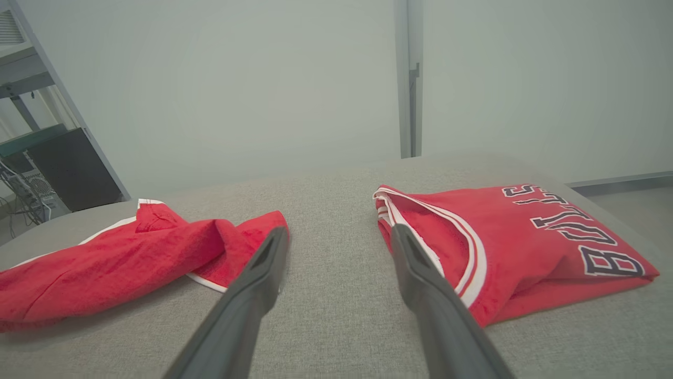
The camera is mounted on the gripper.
### From where this photo was taken, how far away is the spot at x=593, y=339? (Unit: inches) Reply in plain English.
7 in.

### Guess how far the garment near x=115, y=262 is from the lens. (Unit: inches) Reply in plain English.
The camera is 10 in from the garment near x=115, y=262.

### What is the true 3D distance from the spot at x=306, y=79 to the garment near x=115, y=262? (Unit: inches) Reply in plain English.
25 in

### From where this photo was taken, how far away is the spot at x=306, y=79? (Unit: inches) Reply in plain English.
Roughly 28 in from the viewpoint.

### Which is the far one, the spot at x=581, y=286 or the spot at x=124, y=50? Reply in plain English.
My answer is the spot at x=124, y=50.

### What's the distance from my viewpoint to the spot at x=394, y=318? (Unit: inches) Reply in plain English.
About 9 in.

### Guess how far the spot at x=83, y=56 is from the lens. (Unit: inches) Reply in plain English.
Around 27 in.

